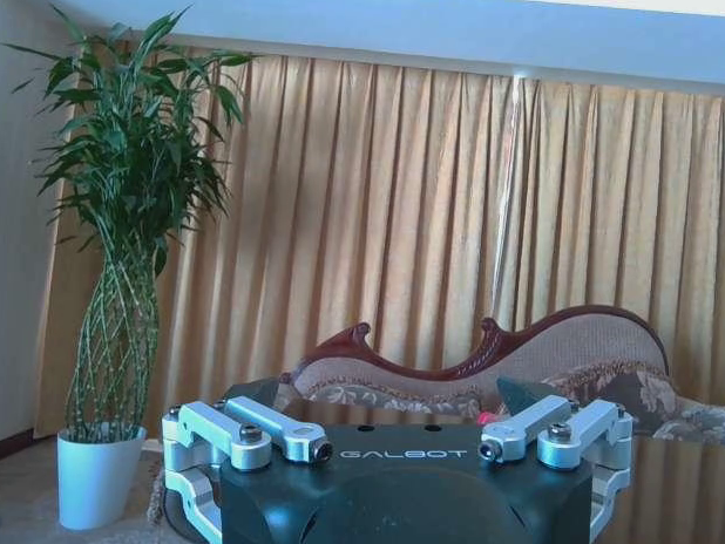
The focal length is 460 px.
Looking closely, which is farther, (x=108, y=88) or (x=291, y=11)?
(x=291, y=11)

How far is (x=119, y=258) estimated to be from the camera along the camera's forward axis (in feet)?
6.28

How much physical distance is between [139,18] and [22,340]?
70.44 inches

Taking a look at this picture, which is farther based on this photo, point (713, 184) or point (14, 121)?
point (713, 184)

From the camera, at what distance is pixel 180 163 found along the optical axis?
76.70 inches

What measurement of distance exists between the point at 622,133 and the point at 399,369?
6.332 ft

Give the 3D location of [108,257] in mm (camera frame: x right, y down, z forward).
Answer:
(-1016, -58, 1844)

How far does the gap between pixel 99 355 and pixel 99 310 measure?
0.616 ft

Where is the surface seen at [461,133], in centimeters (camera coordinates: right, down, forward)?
(56.6, -79.4, 264.3)

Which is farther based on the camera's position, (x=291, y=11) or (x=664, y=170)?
(x=664, y=170)

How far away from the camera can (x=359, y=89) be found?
2667 millimetres

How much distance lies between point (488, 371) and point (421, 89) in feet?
5.35

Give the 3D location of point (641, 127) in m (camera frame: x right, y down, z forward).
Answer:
(1.616, -0.840, 2.660)

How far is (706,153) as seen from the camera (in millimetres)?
2635

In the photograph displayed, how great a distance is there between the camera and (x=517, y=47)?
2228mm

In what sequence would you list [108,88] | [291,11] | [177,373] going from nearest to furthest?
[108,88] < [291,11] < [177,373]

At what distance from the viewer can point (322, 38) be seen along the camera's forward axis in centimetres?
232.9

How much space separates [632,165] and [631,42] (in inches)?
31.40

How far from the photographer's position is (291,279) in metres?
2.64

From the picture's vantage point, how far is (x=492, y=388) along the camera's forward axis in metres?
1.94

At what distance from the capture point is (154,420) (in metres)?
2.54

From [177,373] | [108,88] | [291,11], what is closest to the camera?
[108,88]

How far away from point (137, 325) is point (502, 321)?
1823mm
